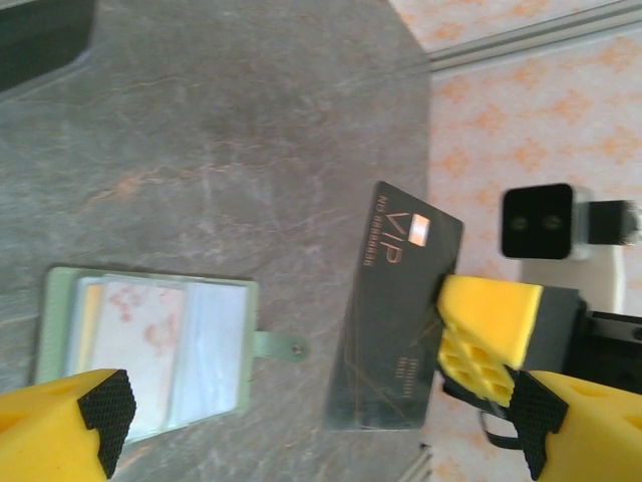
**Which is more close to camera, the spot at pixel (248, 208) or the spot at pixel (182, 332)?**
spot at pixel (182, 332)

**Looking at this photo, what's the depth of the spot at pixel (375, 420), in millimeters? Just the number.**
138

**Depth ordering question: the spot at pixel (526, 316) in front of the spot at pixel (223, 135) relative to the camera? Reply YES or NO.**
YES

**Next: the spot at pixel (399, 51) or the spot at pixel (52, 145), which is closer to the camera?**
spot at pixel (52, 145)

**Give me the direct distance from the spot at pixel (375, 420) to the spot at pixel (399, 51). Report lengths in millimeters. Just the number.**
589

